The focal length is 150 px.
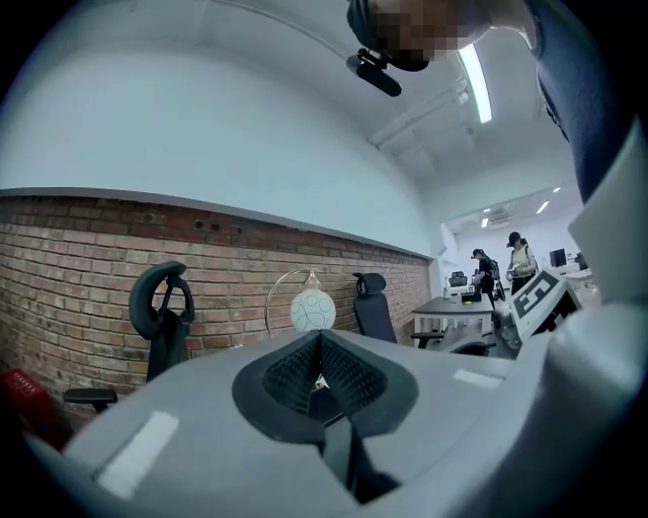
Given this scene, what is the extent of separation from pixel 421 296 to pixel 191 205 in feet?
9.280

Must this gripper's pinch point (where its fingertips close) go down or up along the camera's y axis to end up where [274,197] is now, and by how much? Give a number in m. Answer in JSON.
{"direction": "up", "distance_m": 0.347}

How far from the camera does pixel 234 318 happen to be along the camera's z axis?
613 mm

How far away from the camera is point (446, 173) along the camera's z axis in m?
2.421

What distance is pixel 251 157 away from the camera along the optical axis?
0.662 metres

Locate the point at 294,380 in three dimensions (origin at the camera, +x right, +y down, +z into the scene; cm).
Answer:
(-1.6, 7.5, 7.7)

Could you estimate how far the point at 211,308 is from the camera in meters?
0.562

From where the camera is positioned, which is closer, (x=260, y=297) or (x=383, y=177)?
(x=260, y=297)

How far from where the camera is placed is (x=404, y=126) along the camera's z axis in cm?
138.4

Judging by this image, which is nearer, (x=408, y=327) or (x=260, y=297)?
(x=260, y=297)

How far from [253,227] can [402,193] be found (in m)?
2.134

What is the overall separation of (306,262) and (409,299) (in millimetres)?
1606

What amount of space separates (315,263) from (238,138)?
84.4 centimetres

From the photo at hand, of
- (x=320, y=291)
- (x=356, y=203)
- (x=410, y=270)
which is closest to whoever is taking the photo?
(x=320, y=291)

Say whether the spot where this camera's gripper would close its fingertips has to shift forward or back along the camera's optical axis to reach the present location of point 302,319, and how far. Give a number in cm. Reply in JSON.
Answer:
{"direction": "forward", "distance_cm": 26.7}

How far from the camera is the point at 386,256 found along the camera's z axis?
155.4 cm

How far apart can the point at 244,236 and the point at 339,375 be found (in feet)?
2.494

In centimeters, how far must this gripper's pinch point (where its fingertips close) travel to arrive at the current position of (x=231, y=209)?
68.5

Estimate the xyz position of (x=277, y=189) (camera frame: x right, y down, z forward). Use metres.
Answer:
(-0.217, -0.346, 0.731)

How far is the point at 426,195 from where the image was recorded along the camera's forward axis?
9.020 ft

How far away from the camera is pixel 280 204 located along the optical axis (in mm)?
727

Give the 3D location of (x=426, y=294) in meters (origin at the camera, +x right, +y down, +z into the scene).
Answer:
(1.866, 0.668, 2.320)

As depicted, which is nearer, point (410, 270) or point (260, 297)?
point (260, 297)

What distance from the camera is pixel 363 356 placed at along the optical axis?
0.071 meters

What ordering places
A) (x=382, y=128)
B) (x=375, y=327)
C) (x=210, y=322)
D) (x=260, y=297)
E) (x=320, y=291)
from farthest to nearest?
(x=382, y=128)
(x=375, y=327)
(x=260, y=297)
(x=210, y=322)
(x=320, y=291)

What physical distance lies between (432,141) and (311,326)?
3217 mm

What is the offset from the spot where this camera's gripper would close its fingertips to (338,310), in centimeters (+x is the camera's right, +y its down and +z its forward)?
(11.7, 30.8, 88.7)
